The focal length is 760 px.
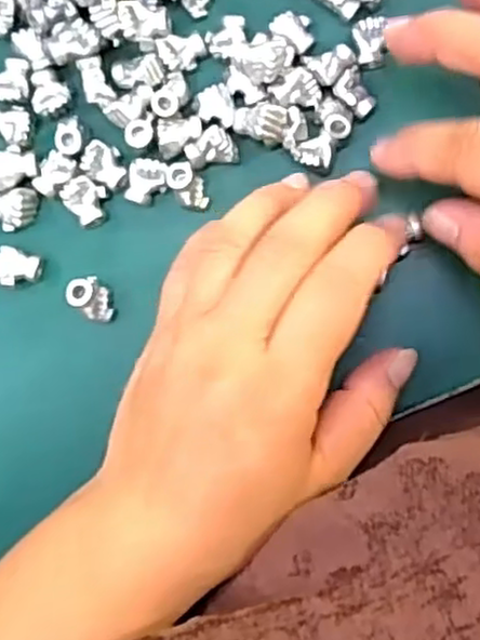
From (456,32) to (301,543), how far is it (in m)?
0.162

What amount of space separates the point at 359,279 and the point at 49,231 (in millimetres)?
125

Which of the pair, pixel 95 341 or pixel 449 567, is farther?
pixel 95 341

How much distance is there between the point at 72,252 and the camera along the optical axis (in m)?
0.290

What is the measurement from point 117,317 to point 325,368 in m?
0.095

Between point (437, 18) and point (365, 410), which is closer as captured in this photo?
point (437, 18)

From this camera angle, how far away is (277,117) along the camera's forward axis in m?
0.266

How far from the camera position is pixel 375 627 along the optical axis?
0.179 m

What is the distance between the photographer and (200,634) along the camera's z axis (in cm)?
20.5

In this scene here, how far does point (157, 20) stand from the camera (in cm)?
27.3

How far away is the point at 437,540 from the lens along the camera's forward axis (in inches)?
7.82

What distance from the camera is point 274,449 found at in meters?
0.231

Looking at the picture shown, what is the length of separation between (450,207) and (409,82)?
0.059 metres

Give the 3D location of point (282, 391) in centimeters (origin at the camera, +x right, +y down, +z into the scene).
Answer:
(1.3, 2.1, 22.5)

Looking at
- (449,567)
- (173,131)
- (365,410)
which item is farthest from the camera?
(173,131)

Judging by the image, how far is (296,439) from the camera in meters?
0.233

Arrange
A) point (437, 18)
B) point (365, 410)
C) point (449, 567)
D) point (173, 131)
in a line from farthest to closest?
point (173, 131) → point (365, 410) → point (437, 18) → point (449, 567)

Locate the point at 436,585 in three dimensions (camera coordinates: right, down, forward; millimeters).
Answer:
(48, 63, 183)

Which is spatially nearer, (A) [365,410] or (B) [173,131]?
(A) [365,410]

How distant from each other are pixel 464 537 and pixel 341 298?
0.249 feet

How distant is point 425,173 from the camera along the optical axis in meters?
0.231

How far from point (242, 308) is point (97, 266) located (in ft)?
0.265

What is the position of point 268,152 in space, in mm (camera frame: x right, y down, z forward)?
(11, -63, 279)
